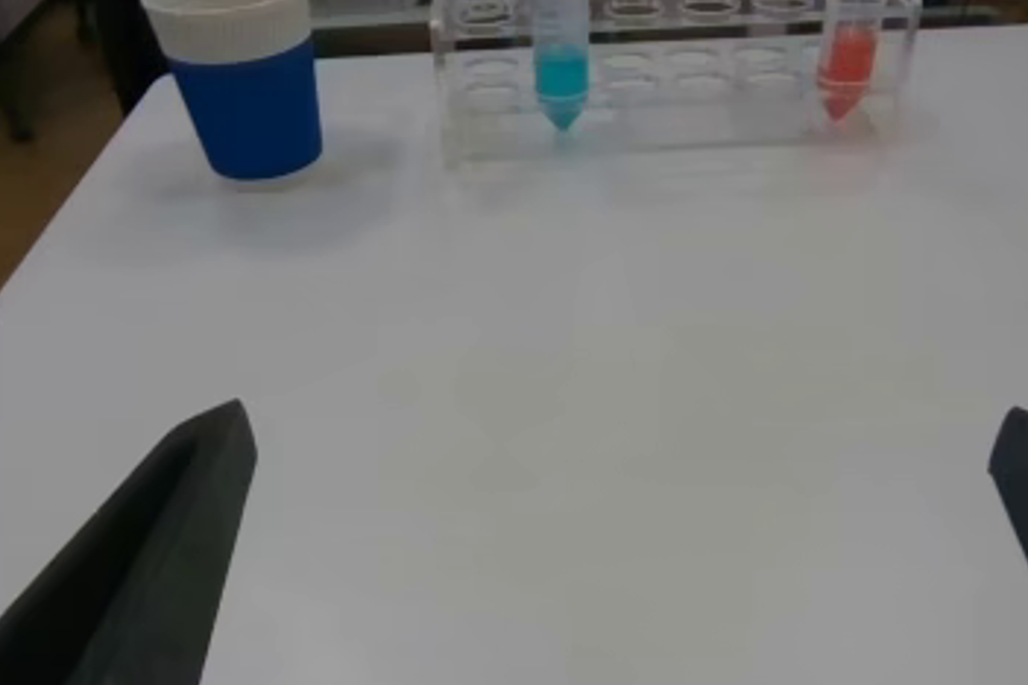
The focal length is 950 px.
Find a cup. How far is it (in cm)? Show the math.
Position in the image: (235, 106)
Endpoints: (177, 77), (311, 66)
Span in the image = sqrt((311 - 177)**2 + (77 - 66)**2) = 134 px
Actual span ~ 6.2 cm
Depth = focal length * actual span / span in the image = 950 * 6.2 / 134 = 44.0 cm
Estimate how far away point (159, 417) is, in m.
0.357
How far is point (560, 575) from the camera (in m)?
0.295
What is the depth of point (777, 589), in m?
0.288
